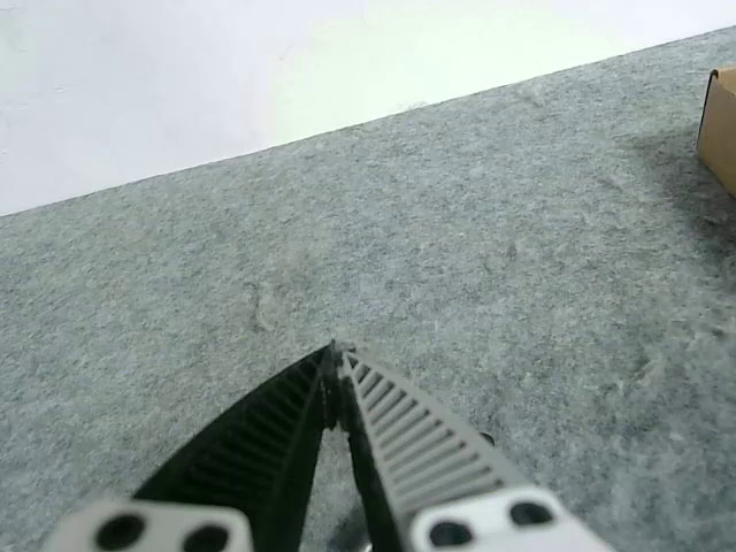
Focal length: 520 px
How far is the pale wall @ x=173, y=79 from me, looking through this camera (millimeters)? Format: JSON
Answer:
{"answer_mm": 410}
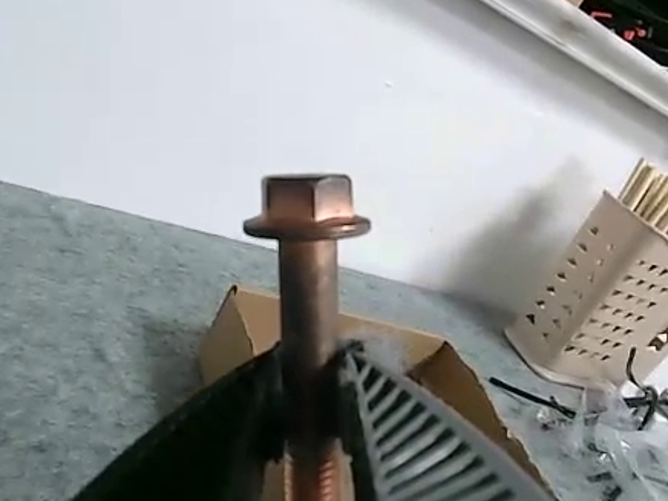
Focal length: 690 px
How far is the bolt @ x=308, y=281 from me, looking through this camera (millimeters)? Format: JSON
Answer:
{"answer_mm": 109}
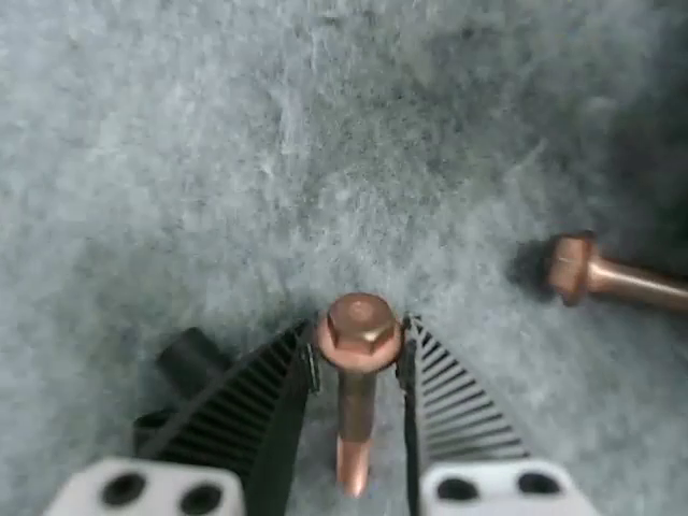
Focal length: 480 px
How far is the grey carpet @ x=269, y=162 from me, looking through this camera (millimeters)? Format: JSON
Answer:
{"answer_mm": 173}
